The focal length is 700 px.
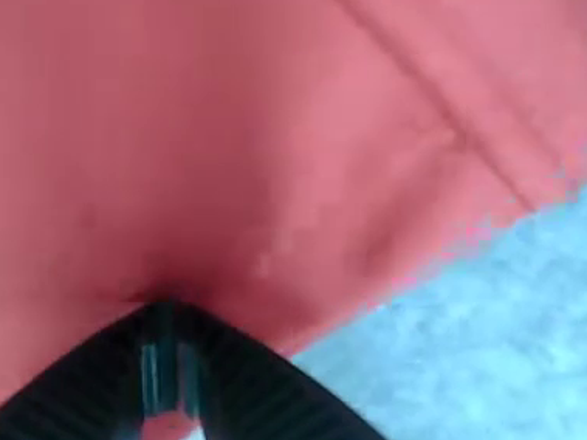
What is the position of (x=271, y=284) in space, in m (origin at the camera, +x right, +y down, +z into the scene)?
(-0.004, 0.012, 0.127)

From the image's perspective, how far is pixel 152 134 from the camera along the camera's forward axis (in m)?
0.106

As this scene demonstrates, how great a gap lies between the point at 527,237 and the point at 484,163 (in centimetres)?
2.5

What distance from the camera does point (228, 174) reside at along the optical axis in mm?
113

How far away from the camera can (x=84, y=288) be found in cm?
12.0

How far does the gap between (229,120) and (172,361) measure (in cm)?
4.4

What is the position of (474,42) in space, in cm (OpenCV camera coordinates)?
(2.6, -2.6, 10.6)

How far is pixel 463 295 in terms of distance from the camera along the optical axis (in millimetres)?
143

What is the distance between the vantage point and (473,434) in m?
0.170

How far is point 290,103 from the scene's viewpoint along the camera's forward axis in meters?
0.108

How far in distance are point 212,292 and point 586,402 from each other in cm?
9.6

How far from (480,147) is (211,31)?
0.048 m

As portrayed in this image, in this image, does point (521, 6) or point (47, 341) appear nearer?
point (521, 6)

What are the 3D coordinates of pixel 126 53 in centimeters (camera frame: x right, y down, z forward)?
(-2.4, -2.4, 9.7)

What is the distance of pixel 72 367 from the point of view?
107mm

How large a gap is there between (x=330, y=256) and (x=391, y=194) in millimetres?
15

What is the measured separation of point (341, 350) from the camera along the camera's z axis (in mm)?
146

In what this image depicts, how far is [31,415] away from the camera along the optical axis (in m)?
0.096

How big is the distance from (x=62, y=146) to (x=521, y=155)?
0.074m

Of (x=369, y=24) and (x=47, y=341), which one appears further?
(x=47, y=341)

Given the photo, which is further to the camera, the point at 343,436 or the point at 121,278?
the point at 121,278
